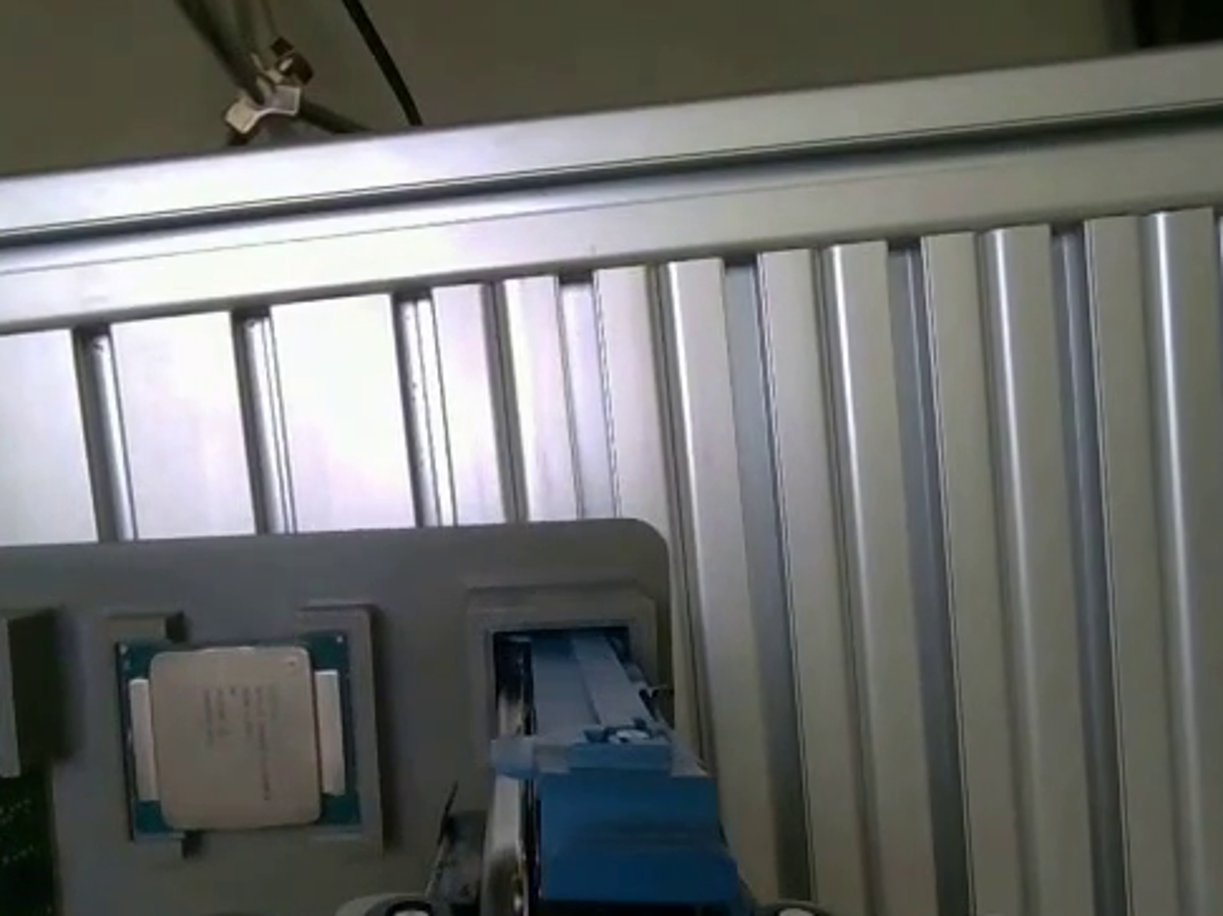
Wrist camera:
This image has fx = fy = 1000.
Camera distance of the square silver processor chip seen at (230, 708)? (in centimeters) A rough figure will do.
23 centimeters.
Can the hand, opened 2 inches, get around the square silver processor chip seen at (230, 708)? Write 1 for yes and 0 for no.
1
